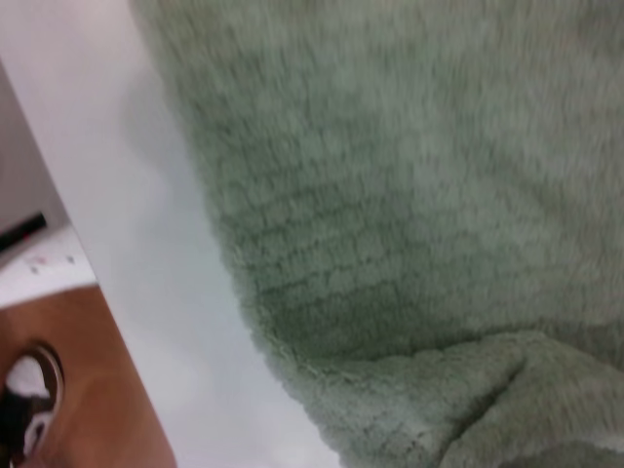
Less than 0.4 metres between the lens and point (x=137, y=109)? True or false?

true

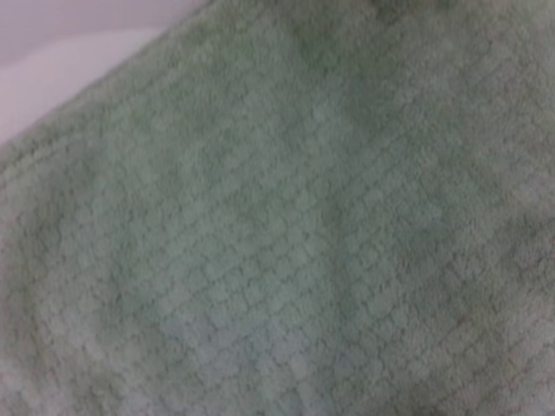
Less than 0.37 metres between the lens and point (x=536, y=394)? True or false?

true

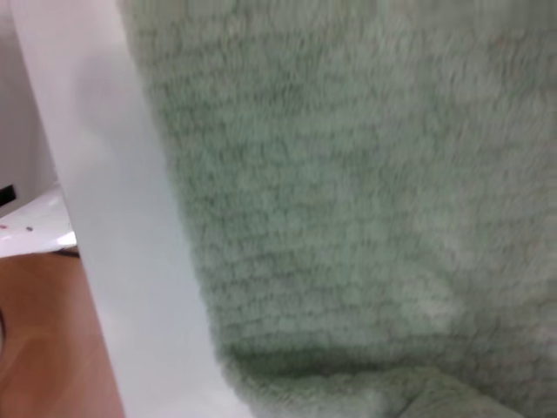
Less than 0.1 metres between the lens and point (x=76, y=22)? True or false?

false

